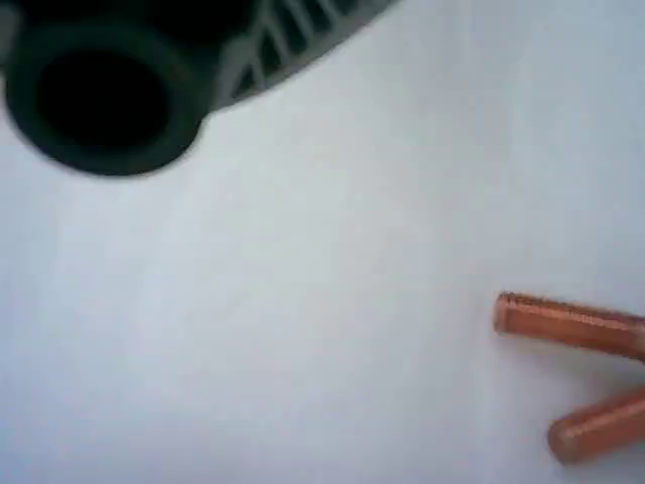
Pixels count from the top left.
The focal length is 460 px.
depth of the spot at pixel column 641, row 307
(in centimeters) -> 22.3 centimeters.
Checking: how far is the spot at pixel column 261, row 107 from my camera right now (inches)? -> 7.9 inches.
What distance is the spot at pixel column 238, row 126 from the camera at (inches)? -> 8.1 inches.
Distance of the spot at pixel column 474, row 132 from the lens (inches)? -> 8.0 inches.
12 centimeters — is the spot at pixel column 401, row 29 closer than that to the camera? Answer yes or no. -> No.
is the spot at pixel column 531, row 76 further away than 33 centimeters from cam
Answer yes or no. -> No.
